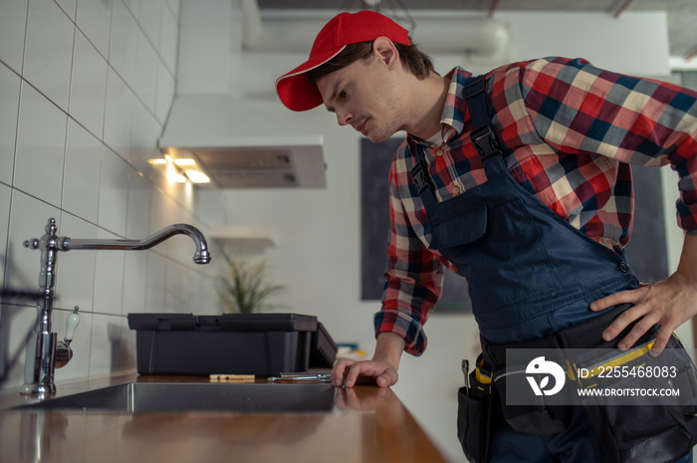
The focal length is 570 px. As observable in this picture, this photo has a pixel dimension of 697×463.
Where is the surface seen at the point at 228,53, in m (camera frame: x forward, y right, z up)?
(2.24, -0.47, 0.70)

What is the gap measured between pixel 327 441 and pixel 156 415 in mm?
269

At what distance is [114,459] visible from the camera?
0.49 meters

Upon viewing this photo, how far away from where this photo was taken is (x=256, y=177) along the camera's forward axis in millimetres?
2455

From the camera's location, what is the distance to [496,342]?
1098mm

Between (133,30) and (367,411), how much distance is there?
4.94 feet

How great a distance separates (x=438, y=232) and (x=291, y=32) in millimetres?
2505

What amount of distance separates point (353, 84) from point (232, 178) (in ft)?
4.64

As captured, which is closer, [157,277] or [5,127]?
[5,127]

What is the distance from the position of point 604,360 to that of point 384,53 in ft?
2.38

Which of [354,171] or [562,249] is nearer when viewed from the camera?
[562,249]

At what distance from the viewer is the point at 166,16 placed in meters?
2.14

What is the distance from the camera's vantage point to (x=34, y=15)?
1.17 metres

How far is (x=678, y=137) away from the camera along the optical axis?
880 mm

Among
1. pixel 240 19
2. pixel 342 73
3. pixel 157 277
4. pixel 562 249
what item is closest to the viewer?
pixel 562 249

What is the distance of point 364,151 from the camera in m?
3.64

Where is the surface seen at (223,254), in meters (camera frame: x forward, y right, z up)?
(3.34, -0.73, -0.13)

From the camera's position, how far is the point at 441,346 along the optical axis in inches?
135

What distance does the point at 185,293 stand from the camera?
2.46 metres

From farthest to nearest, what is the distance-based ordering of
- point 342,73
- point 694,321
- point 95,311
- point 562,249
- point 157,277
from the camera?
point 694,321 > point 157,277 > point 95,311 > point 342,73 > point 562,249

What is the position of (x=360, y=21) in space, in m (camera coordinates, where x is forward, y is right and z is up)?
(1.19, 0.03, 0.44)

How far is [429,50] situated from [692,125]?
278 cm

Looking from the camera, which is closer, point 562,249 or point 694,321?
point 562,249
